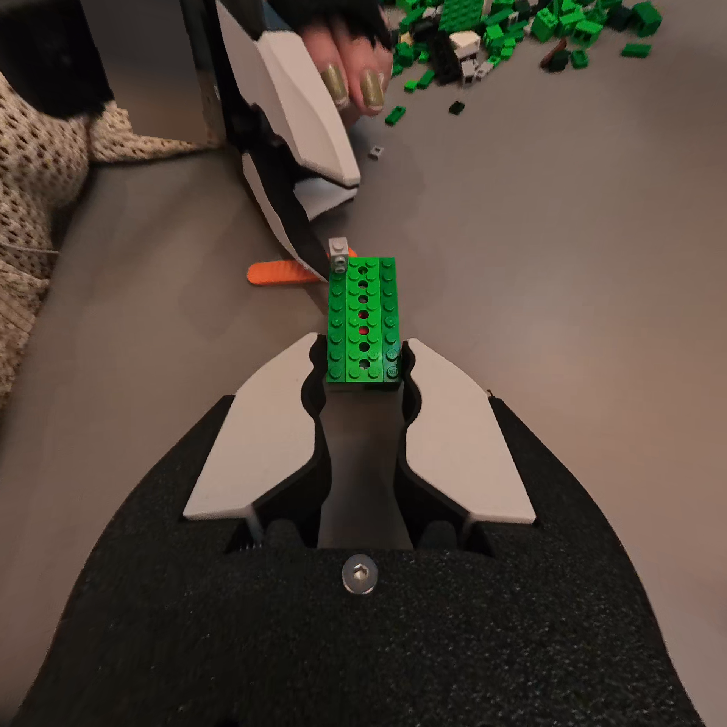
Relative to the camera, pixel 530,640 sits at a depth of forty-three millimetres.
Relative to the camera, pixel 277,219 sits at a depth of one hundred sixty-nine millimetres.
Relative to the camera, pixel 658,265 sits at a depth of one hundred sixty-two millimetres.
